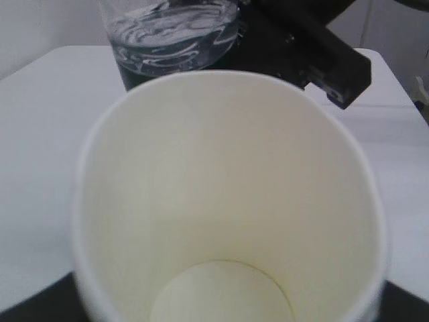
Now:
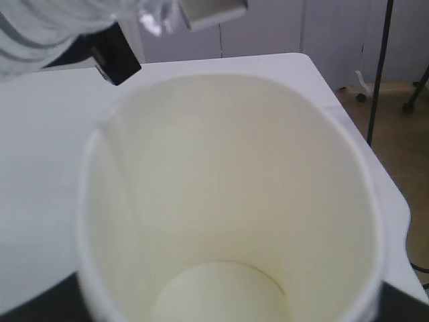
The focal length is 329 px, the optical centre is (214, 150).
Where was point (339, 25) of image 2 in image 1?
[406, 26]
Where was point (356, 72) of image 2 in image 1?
[417, 78]
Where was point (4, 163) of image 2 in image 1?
[80, 125]
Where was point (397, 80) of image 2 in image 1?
out of view
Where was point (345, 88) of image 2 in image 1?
hidden
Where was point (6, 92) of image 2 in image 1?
[79, 62]
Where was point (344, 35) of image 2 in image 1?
[410, 37]
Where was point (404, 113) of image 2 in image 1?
out of view
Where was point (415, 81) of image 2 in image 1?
out of view
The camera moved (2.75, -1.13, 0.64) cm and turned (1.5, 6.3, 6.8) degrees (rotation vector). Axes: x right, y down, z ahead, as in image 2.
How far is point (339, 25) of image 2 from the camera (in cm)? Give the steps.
In image 1: (406, 26)
Lens distortion: small
Without the rotation = (406, 26) rotated by (-1.5, -6.3, -6.8) degrees = (345, 24)
Disparity in x = 345 - 339 = 6 px, too small to triangulate
Depth ~ 161.0 cm
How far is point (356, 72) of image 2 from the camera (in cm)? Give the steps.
In image 1: (417, 78)
Lens distortion: small
Without the rotation = (417, 78) rotated by (-1.5, -6.3, -6.8) degrees = (361, 71)
Disparity in x = 361 - 356 = 5 px, too small to triangulate
Depth ~ 177.1 cm
